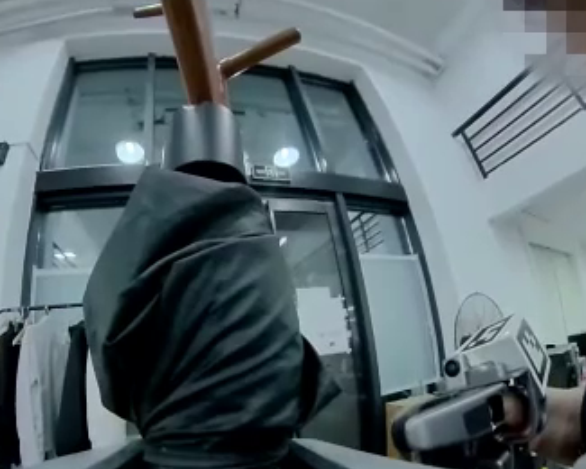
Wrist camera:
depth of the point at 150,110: 2.30 m
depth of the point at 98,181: 1.74 m
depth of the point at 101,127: 2.18 m
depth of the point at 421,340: 2.47 m
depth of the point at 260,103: 3.04 m
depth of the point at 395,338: 2.34 m
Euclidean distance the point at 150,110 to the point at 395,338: 2.99 m
